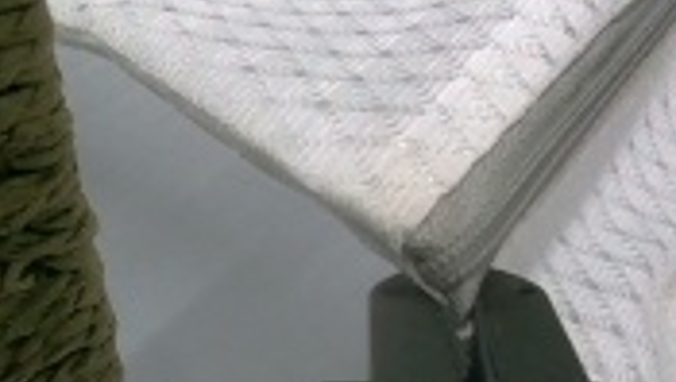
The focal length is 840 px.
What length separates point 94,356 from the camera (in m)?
0.126

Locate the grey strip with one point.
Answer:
(550, 125)

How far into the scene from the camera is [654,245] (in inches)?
6.74

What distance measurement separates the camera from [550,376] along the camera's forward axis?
84 mm

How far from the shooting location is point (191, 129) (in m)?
0.197

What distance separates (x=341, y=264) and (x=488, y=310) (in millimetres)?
80

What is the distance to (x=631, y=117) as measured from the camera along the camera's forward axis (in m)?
0.182

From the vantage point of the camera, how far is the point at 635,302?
0.162 metres

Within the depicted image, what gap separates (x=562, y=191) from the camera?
0.163 meters

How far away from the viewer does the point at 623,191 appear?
0.173 meters

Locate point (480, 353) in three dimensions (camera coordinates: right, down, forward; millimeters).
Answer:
(16, 18, 93)

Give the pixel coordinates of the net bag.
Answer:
(365, 36)

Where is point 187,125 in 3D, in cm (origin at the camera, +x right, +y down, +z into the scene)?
(-3.4, -1.5, 19.8)

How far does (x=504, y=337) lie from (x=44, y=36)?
2.22 inches

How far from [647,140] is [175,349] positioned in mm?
109
